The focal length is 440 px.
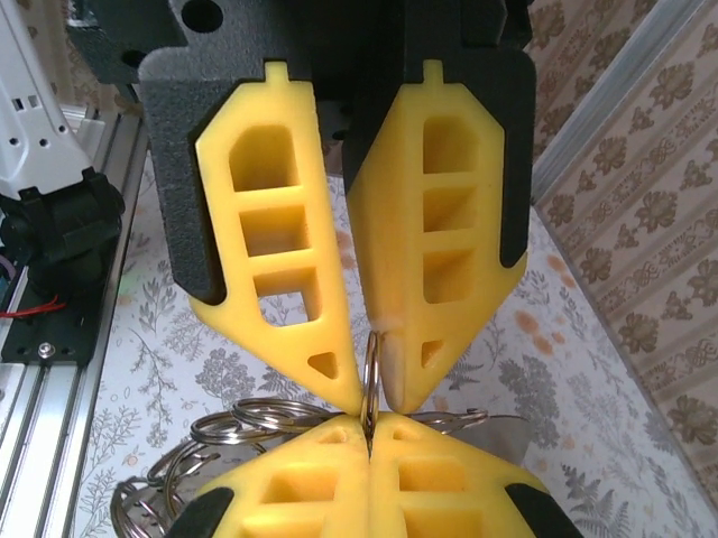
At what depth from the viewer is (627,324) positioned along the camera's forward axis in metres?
0.72

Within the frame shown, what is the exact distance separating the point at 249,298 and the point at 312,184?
0.073 feet

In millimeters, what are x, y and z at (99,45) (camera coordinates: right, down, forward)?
(-54, -46, 89)

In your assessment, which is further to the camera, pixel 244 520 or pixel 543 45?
pixel 543 45

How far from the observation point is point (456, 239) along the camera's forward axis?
0.270ft

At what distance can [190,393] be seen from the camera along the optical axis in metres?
0.43

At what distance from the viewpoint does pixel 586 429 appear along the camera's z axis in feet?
1.85

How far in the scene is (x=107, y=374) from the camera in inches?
16.45

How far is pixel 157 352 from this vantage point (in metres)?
0.45

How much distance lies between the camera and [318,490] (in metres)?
0.07

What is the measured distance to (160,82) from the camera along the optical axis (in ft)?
0.22

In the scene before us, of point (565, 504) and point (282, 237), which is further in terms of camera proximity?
point (565, 504)

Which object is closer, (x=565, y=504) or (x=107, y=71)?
(x=107, y=71)

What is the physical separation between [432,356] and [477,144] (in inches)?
1.64

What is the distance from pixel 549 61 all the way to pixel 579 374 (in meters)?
0.50

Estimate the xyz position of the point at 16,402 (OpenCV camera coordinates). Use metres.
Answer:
(-0.303, 0.118, 0.379)

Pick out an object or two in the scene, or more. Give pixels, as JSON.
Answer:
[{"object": "thin silvery metal keyring", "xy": [369, 364]}]

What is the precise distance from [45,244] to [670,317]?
790 mm
